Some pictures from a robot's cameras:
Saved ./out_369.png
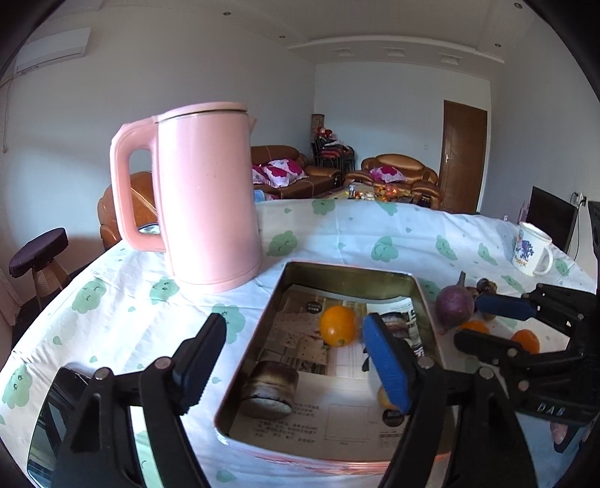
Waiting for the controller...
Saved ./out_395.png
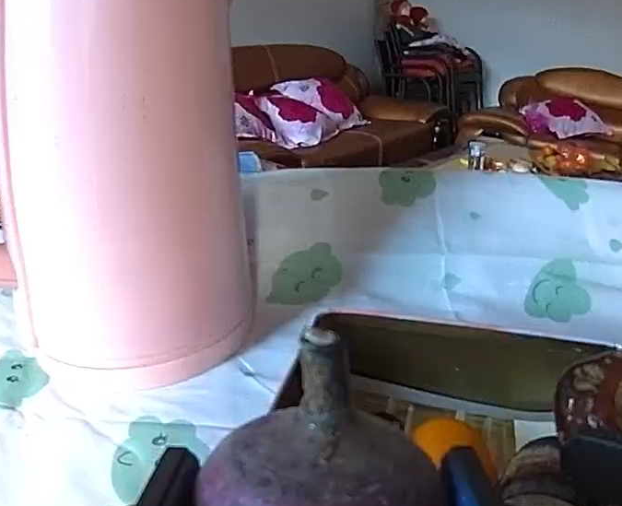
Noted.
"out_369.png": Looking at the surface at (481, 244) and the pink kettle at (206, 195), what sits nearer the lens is the pink kettle at (206, 195).
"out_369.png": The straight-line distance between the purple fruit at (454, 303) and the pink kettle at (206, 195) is 29.6 centimeters.
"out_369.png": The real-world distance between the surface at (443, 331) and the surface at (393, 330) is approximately 9.9 centimeters.
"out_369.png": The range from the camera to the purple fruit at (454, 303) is 20.1 centimeters.
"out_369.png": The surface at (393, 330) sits 17.2 centimeters from the camera.
